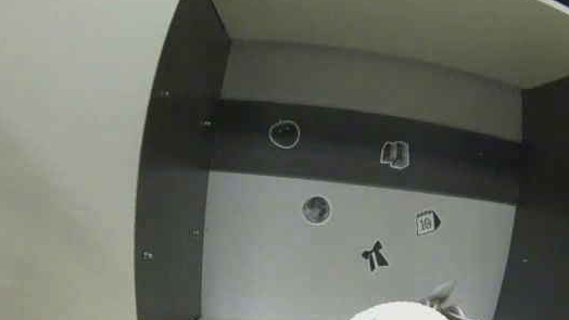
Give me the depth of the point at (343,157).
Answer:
The depth is 0.460 m.
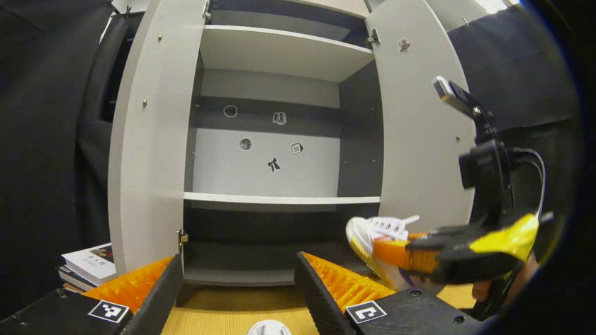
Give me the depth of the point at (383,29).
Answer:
The depth is 0.462 m.
